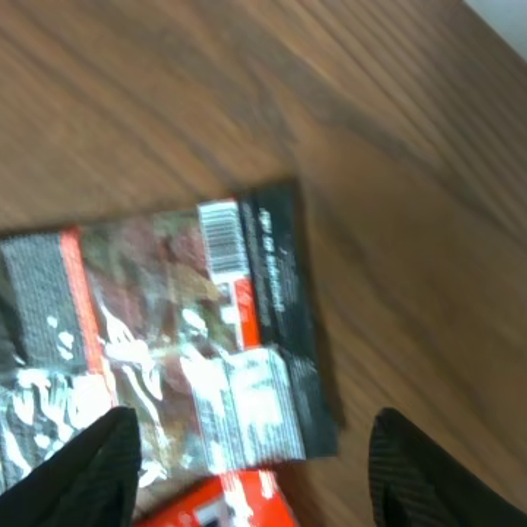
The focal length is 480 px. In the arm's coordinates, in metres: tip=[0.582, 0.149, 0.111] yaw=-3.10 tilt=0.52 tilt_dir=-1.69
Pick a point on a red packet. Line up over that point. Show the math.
Red packet: at (239, 499)
Going straight down, the gripper lands at: (225, 358)
Error right in the image ≈ 0.007 m
Error up in the image ≈ -0.058 m
Image right, in the arm's axes = (cos(yaw), sin(yaw)) = (cos(-3.10), sin(-3.10)) = (-0.999, -0.042)
Image up, in the arm's axes = (-sin(yaw), cos(yaw)) = (0.042, -0.999)
Move = error right · image right + error up · image up = 0.007 · (-0.999, -0.042) + (-0.058) · (0.042, -0.999) = (-0.009, 0.058) m
Target = tip + move = (0.582, 0.149) + (-0.009, 0.058) = (0.573, 0.207) m
Length of the move = √((-0.009)² + 0.058²) = 0.059 m
Already lined up (within 0.02 m)? 0.059 ≥ 0.02, so no
